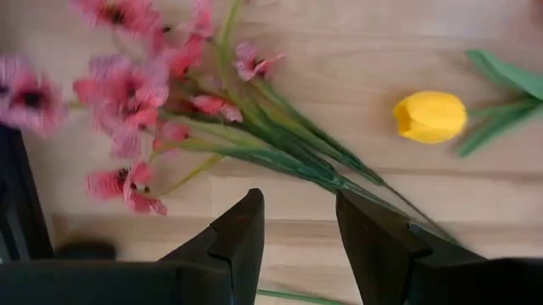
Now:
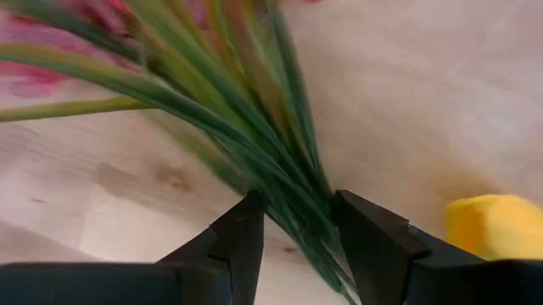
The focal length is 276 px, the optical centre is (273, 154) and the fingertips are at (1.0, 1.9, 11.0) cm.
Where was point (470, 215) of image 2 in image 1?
[403, 114]
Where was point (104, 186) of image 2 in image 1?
[217, 174]
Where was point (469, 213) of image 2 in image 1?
[403, 113]
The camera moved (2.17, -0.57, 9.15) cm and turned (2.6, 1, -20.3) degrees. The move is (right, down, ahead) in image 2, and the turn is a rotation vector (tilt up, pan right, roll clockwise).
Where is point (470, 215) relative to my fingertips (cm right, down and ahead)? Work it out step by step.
Same point in image 1: (403, 114)
Lens distortion: small
Without the rotation = (403, 114) rotated by (-2.6, -1, 20.3) degrees = (401, 173)
Parallax in x = 401 - 470 = -69 px
Pixels from centre = 401 - 273 = 128 px
Depth = (focal length * move right - pixels from centre * move ahead) / parallax = (276 * 2.17 - 128 * 9.15) / (-69) = (598.92 - 1171.2) / (-69) = -572.28 / (-69) = 8.3 cm
Right of the camera = (x - centre x) * depth / focal length = (470 - 273) * 8.3 / 276 = 5.9 cm
Down from the camera = (y - centre y) * depth / focal length = (215 - 154) * 8.3 / 276 = 1.8 cm
From the fingertips = (right, down, depth) - fingertips = (5.9, 1.8, 8.3) - (1.0, 1.9, 11.0) = (4.9, -0.1, -2.7) cm
Would the fingertips close on that exact spot? maybe
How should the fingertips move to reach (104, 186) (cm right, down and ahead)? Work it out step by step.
Same point in image 1: (217, 174)
Lens distortion: small
Without the rotation = (217, 174) rotated by (-2.6, -1, 20.3) degrees = (206, 165)
Parallax in x = 206 - 104 = 102 px
Pixels from centre = 206 - 273 = -67 px
Depth = (focal length * move right - pixels from centre * move ahead) / parallax = (276 * 2.17 - (-67) * 9.15) / 102 = (598.92 - (-613.05)) / 102 = 1211.97 / 102 = 11.9 cm
Right of the camera = (x - centre x) * depth / focal length = (104 - 273) * 11.9 / 276 = -7.3 cm
Down from the camera = (y - centre y) * depth / focal length = (186 - 154) * 11.9 / 276 = 1.4 cm
From the fingertips = (right, down, depth) - fingertips = (-7.3, 1.4, 11.9) - (1.0, 1.9, 11.0) = (-8.3, -0.5, 0.9) cm
Would the fingertips close on that exact spot? no
